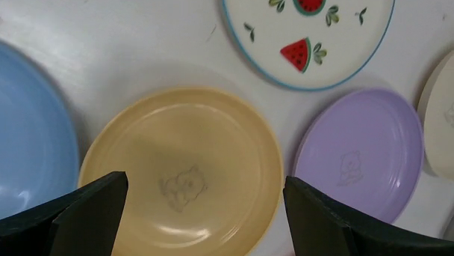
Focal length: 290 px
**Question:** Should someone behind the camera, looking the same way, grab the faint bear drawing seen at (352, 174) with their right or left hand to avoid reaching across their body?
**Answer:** Right

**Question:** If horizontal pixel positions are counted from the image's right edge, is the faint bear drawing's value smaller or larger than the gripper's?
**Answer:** Smaller

